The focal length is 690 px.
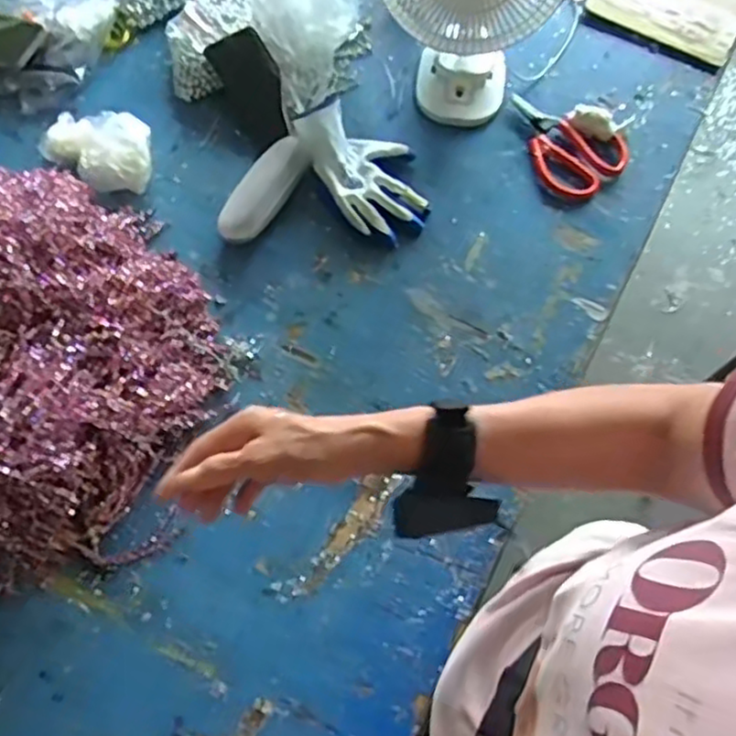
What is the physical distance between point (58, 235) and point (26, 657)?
1.411 ft

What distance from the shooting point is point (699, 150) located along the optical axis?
1.671m

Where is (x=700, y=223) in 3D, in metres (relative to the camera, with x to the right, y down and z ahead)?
(0.780, -0.338, 1.626)

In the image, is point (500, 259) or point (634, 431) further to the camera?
point (500, 259)

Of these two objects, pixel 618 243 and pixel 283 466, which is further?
pixel 618 243

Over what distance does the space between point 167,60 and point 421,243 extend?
45.8cm

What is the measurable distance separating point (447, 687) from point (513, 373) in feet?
1.313

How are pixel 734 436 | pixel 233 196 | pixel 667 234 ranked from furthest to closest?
pixel 667 234 > pixel 233 196 > pixel 734 436

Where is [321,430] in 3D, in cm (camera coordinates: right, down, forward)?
(-3.0, 4.1, 45.6)

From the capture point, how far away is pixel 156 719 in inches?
26.70

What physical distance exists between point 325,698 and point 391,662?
2.88 inches

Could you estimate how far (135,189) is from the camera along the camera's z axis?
85.9 centimetres

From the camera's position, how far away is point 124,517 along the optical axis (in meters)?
0.736

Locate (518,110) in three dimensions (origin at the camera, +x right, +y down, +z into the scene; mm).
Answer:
(198, -339, 912)

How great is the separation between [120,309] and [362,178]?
33.9 centimetres

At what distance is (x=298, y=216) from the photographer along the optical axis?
0.869 meters

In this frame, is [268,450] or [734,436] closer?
[734,436]

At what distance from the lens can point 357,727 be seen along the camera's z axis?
675mm

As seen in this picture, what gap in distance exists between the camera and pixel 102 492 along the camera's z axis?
2.370 ft

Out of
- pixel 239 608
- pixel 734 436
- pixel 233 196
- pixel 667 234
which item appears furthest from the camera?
pixel 667 234

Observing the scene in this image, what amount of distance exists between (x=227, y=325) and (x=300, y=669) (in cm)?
38.5

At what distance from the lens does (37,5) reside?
98.4 centimetres

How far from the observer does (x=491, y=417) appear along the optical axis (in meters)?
0.456
